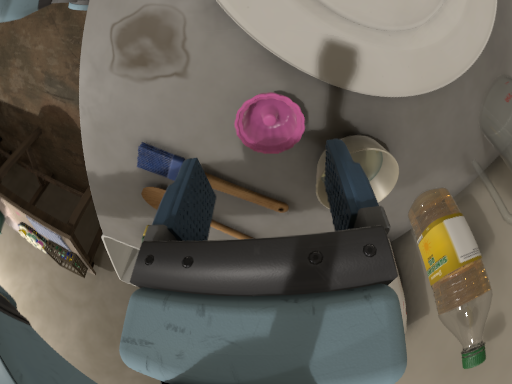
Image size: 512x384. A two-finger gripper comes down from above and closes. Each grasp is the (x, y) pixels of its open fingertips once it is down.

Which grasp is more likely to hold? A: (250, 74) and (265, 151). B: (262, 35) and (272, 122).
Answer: A

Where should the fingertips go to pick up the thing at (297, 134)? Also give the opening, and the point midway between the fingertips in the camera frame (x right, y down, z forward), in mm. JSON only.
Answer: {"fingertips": [[226, 116], [313, 115]], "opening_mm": 81, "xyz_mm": [13, -71, 182]}

